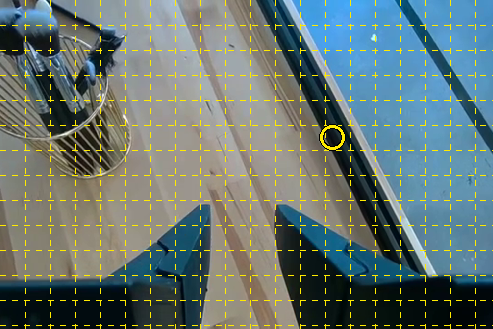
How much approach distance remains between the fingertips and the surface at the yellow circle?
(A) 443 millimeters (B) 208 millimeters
B
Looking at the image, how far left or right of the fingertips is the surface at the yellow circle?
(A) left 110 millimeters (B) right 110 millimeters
B
